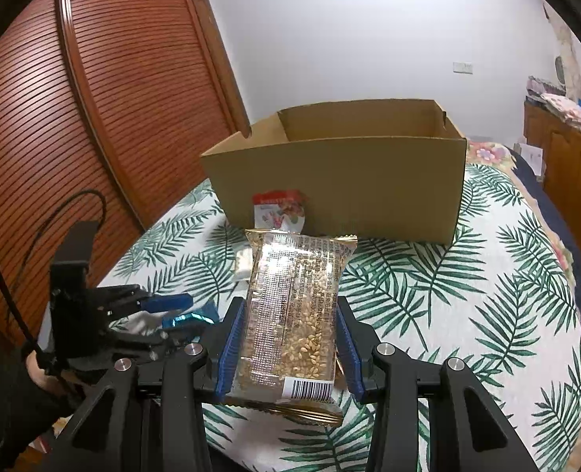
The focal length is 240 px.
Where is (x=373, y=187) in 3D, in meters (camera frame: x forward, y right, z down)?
(0.229, 0.082, -0.049)

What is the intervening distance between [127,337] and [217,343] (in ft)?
0.477

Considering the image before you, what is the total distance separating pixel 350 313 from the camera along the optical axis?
0.103 m

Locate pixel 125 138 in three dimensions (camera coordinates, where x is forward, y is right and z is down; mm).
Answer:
(680, -594, -356)

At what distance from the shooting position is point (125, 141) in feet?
2.238

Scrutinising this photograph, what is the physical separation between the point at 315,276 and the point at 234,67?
2.444 m

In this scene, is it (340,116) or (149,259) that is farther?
(340,116)

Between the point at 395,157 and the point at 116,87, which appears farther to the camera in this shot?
the point at 116,87

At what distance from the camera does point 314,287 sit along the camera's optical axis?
0.384ft

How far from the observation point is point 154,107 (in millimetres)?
768

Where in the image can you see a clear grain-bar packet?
[295, 307]

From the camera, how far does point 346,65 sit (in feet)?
5.165

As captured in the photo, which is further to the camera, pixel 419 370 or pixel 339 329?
pixel 339 329

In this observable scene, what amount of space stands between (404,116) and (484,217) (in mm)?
220

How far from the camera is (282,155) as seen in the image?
244 mm

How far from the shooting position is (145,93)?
2.336 feet

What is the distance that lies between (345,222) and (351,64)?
6.276 ft

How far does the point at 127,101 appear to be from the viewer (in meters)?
0.650
